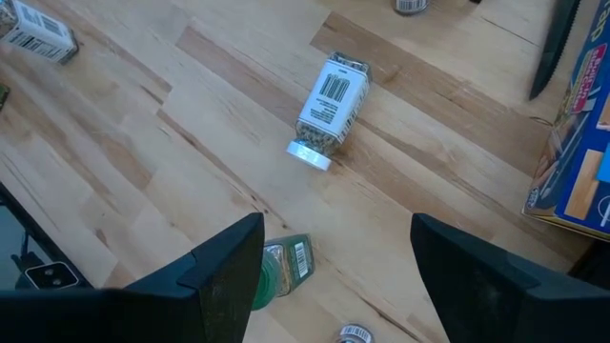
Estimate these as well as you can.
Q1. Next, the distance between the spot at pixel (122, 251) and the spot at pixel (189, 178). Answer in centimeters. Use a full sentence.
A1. Measured point to point, the spot at pixel (122, 251) and the spot at pixel (189, 178) are 13.3 centimetres apart.

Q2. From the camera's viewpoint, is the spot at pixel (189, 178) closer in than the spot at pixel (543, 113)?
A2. No

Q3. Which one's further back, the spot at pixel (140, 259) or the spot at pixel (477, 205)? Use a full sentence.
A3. For the spot at pixel (140, 259) versus the spot at pixel (477, 205), the deeper object is the spot at pixel (140, 259).

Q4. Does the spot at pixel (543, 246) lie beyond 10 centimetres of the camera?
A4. Yes

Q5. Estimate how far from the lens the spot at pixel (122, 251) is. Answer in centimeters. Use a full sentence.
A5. The range from the camera to the spot at pixel (122, 251) is 38.9 centimetres.

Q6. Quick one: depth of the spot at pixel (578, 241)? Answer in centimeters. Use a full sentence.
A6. Measured from the camera, the spot at pixel (578, 241) is 26.2 centimetres away.

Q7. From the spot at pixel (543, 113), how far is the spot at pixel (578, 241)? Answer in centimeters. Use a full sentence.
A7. The real-world distance between the spot at pixel (543, 113) and the spot at pixel (578, 241) is approximately 11.5 centimetres.

